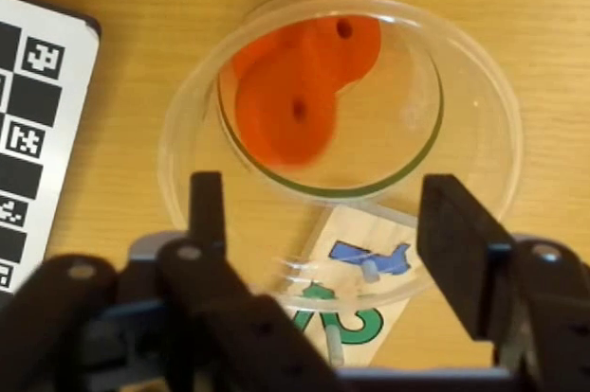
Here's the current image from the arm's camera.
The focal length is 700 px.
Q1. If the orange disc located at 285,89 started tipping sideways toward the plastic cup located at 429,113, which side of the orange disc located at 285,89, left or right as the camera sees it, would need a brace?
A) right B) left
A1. A

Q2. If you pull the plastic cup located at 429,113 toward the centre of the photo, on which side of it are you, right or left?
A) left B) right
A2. A

